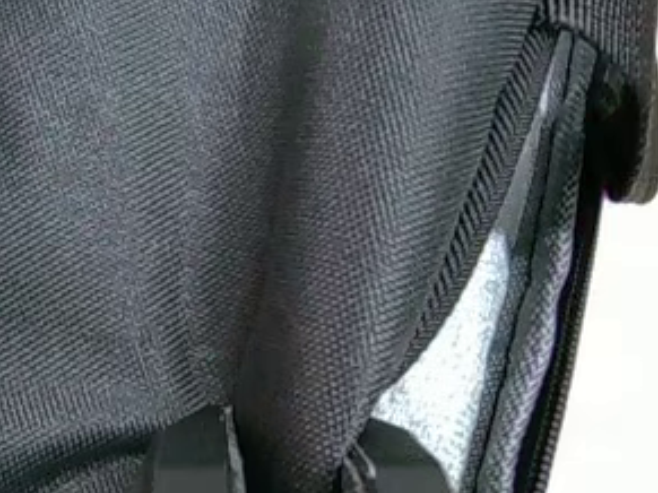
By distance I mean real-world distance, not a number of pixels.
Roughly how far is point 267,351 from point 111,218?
0.028m

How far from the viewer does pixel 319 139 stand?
0.326ft

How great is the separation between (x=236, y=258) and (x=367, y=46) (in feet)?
0.091

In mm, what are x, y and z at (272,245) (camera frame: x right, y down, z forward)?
(-6, 0, 99)

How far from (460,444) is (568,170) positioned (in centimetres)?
3.7

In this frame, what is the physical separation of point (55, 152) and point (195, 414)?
4.1cm

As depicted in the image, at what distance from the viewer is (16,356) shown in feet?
0.312

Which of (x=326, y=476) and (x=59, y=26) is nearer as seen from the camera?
(x=326, y=476)

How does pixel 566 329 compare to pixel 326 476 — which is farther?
pixel 566 329

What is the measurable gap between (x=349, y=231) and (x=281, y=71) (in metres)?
0.028

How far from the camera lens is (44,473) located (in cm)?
9.0

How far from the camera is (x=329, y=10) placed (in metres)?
0.109

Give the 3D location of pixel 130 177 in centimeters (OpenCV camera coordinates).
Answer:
(-2.4, -0.8, 10.8)

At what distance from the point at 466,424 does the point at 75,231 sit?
0.051 meters

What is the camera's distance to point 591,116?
12.3 centimetres

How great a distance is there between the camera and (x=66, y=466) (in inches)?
3.58

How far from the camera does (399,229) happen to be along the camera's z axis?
0.303 feet

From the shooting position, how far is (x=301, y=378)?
3.33 inches

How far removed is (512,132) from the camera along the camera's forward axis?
4.31 inches

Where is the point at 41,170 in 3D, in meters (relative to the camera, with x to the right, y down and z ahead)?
(-0.035, -0.009, 0.105)
